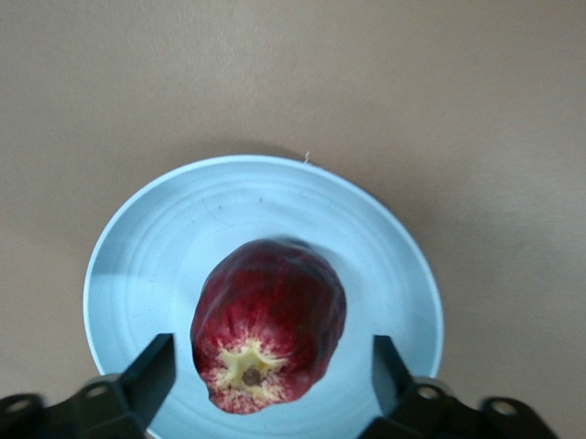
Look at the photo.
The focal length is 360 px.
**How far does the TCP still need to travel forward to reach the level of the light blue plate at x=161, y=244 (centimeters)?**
4.7 cm

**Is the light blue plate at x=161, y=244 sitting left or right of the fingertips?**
left

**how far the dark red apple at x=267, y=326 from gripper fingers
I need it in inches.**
1.6 in

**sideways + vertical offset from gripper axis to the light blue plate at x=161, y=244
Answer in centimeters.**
left 6.8 cm, then up 4.6 cm

